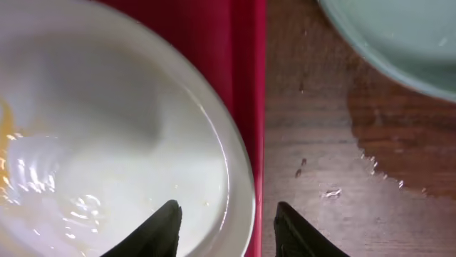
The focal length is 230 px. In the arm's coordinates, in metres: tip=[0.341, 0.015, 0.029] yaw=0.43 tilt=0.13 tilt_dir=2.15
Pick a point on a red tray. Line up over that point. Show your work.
Red tray: pixel (214, 29)
Going straight down, the gripper lands at: (227, 170)
Error right in the image ≈ -0.007 m
Error up in the image ≈ 0.074 m
Image right, in the arm's axes = (cos(yaw), sin(yaw)) = (cos(0.43), sin(0.43)) = (0.909, 0.417)
Image up, in the arm's axes = (-sin(yaw), cos(yaw)) = (-0.417, 0.909)
Move = error right × image right + error up × image up = -0.007 × (0.909, 0.417) + 0.074 × (-0.417, 0.909) = (-0.037, 0.064) m
Goal = tip + move = (0.341, 0.015) + (-0.037, 0.064) = (0.304, 0.079) m
Distance to move = √((-0.037)² + 0.064²) = 0.074 m
Lined up to begin with (within 0.02 m)? 0.074 ≥ 0.02, so no
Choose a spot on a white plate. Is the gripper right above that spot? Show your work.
White plate: pixel (129, 145)
Going straight down, the gripper lands at: (227, 170)
Error right in the image ≈ -0.055 m
Error up in the image ≈ 0.013 m
Image right, in the arm's axes = (cos(yaw), sin(yaw)) = (cos(0.43), sin(0.43)) = (0.909, 0.417)
Image up, in the arm's axes = (-sin(yaw), cos(yaw)) = (-0.417, 0.909)
Move = error right × image right + error up × image up = -0.055 × (0.909, 0.417) + 0.013 × (-0.417, 0.909) = (-0.055, -0.011) m
Goal = tip + move = (0.341, 0.015) + (-0.055, -0.011) = (0.286, 0.004) m
Distance to move = √((-0.055)² + (-0.011)²) = 0.056 m
Lined up (within 0.02 m)? 0.056 ≥ 0.02, so no
